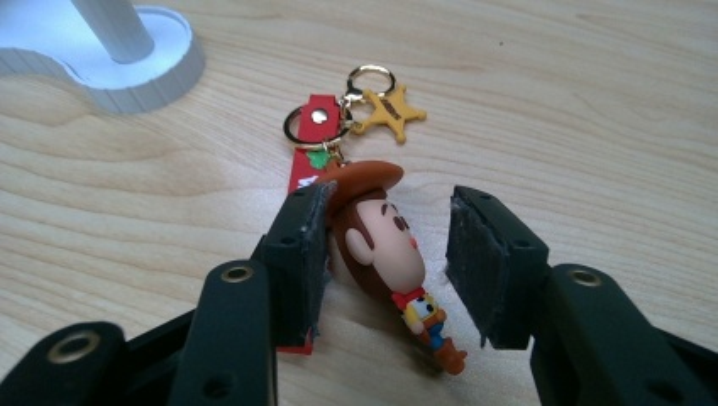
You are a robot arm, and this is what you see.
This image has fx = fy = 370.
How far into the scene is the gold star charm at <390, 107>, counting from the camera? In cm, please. 16.6 centimeters.
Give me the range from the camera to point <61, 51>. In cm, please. 17.3 centimeters.
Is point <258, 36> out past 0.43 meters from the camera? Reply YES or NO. NO.
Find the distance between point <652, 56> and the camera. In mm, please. 188 millimeters.
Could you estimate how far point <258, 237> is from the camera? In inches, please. 5.5 inches.
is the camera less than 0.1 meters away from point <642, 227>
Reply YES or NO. NO.
